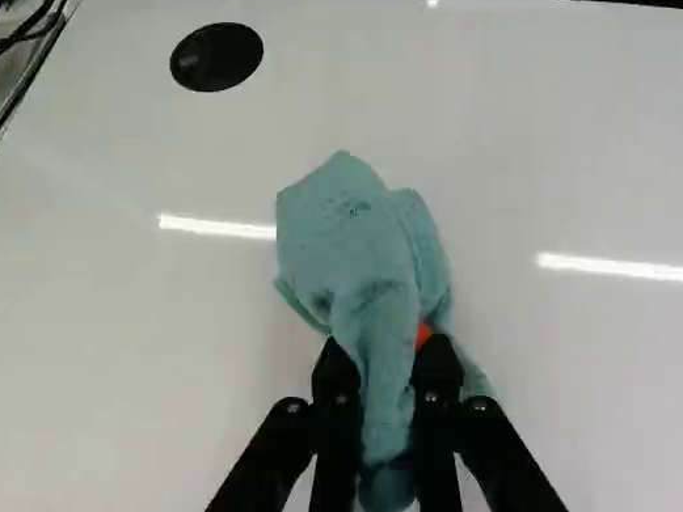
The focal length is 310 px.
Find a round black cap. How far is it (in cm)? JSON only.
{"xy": [216, 56], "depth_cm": 28.3}
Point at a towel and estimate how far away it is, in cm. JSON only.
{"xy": [351, 241], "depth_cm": 14.1}
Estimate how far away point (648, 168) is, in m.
0.235
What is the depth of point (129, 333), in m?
0.206
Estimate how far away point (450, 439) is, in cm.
11.1
